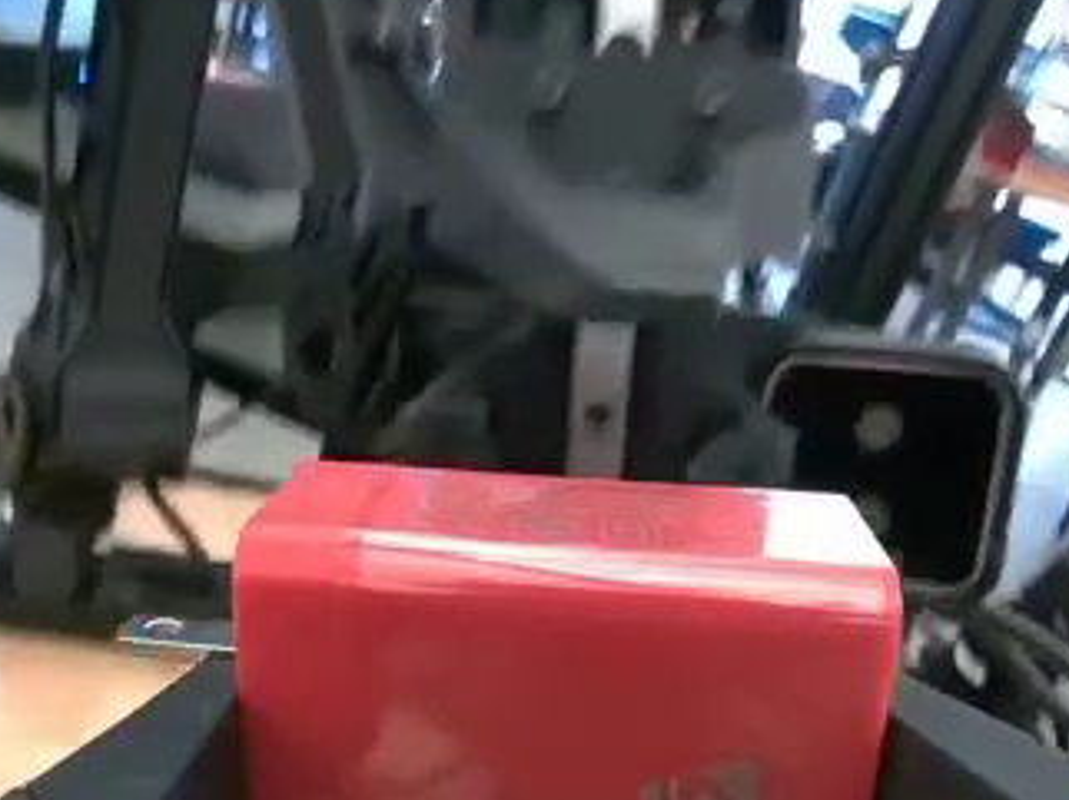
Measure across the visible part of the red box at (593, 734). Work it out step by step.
True size ≈ 5.3 cm
Edge pixels: (245, 703), (873, 760)
Apparent size = √((873 - 245)² + (760 - 703)²) = 631 px
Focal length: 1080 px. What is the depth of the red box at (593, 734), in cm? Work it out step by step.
Depth = focal length · true size / apparent size = 1080 · 5.3 / 631 = 9.1 cm
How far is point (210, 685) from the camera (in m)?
0.097
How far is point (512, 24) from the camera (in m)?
0.180
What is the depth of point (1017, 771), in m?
0.078
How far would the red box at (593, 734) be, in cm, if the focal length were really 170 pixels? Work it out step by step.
Depth = focal length · true size / apparent size = 170 · 5.3 / 631 = 1.4 cm
